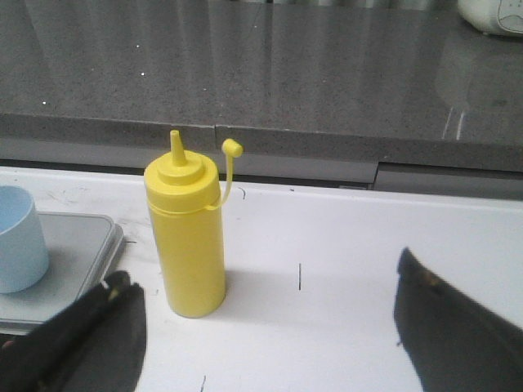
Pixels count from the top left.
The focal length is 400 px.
**Question:** In a left-right mirrored copy of the photo, which side of the cup at (24, 256) is the bottle at (182, 185) on, right or left?
**Answer:** Left.

**Question:** To line the bottle at (182, 185) up horizontally with the cup at (24, 256) in the image, which way should it not slide, left or right?
**Answer:** Right.

